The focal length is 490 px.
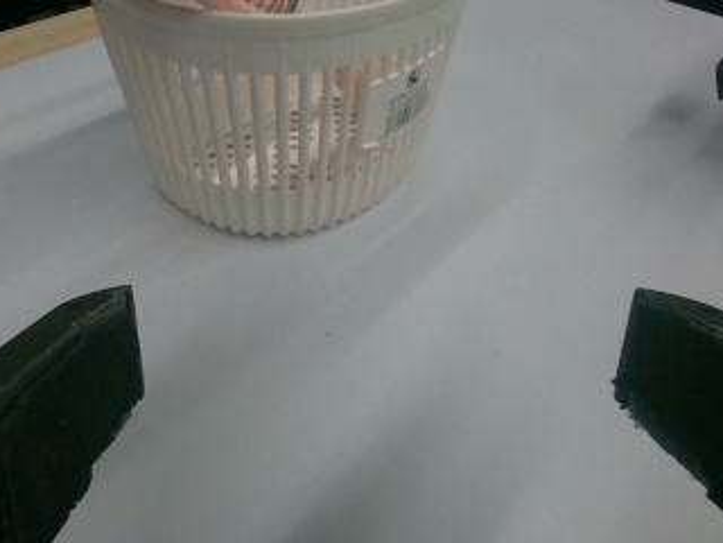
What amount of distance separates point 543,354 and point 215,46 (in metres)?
0.17

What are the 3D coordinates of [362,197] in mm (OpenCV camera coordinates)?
(0, -34, 229)

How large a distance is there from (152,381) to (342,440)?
0.238 feet

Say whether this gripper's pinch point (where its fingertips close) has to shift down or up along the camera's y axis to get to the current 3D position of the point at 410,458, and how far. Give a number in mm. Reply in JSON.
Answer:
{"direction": "down", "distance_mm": 57}

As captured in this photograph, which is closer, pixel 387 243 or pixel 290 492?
pixel 290 492

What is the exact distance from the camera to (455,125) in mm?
302

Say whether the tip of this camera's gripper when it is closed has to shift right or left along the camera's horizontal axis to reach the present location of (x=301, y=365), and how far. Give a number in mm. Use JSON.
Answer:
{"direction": "left", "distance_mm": 26}

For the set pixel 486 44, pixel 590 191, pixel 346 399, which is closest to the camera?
pixel 346 399

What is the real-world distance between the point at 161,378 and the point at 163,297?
3.8cm

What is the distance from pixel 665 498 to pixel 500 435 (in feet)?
0.19

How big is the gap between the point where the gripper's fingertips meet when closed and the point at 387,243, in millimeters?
121

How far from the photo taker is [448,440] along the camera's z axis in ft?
0.58

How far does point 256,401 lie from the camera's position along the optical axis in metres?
0.18

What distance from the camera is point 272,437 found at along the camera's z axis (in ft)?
0.55

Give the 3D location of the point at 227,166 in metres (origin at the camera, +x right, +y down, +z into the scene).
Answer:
(-0.053, -0.041, 0.191)

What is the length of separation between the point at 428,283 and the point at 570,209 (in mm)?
99

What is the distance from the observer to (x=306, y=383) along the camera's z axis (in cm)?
18.3

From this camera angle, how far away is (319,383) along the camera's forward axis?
18.4 centimetres

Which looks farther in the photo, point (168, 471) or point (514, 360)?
point (514, 360)

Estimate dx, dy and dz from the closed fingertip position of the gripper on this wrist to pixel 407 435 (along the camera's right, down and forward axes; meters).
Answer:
(0.013, 0.050, 0.061)

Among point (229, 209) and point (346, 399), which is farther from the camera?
point (229, 209)

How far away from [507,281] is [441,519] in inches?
4.27

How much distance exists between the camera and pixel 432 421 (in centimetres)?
17.9

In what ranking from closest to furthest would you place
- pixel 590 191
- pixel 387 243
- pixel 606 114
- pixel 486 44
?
pixel 387 243, pixel 590 191, pixel 606 114, pixel 486 44

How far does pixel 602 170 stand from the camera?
288mm

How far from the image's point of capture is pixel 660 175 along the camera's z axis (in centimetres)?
29.1

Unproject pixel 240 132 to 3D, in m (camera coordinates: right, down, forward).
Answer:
(-0.044, -0.051, 0.177)
